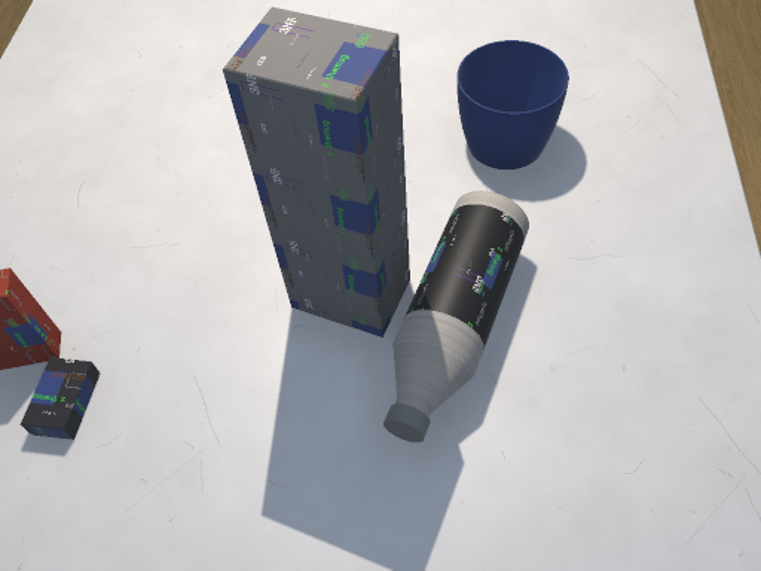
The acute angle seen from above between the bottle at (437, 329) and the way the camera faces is 27 degrees.
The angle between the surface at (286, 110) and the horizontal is 90 degrees.
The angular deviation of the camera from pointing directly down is 35 degrees.
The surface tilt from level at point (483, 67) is 85 degrees.
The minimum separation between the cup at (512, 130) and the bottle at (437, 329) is 0.073 m.
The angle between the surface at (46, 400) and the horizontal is 0 degrees.
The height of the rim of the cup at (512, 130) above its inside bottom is 0.075 m.
